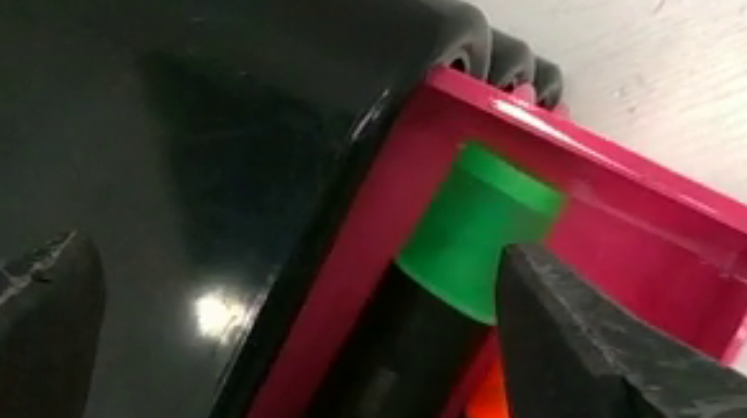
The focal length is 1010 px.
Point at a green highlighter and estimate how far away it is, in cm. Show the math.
Pixel: (414, 339)
Endpoints: (350, 330), (453, 392)
Size in the image = sqrt((453 - 350)**2 + (392 - 330)**2) = 120 px
Real size ~ 2.7 cm
Depth = focal length * real size / size in the image = 1010 * 2.7 / 120 = 22.7 cm
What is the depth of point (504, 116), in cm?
19.7
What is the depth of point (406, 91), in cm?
19.0
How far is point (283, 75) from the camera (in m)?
0.191
